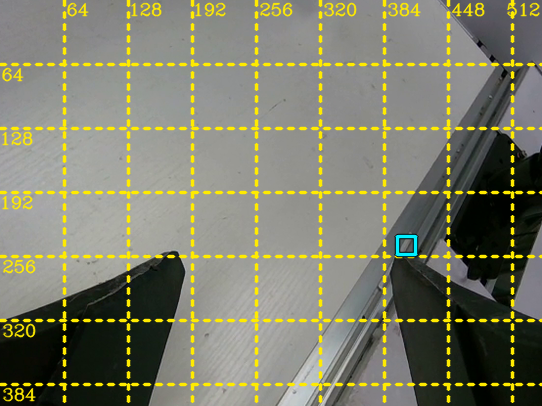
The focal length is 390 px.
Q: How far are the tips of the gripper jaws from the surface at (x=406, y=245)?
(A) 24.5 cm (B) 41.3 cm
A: A
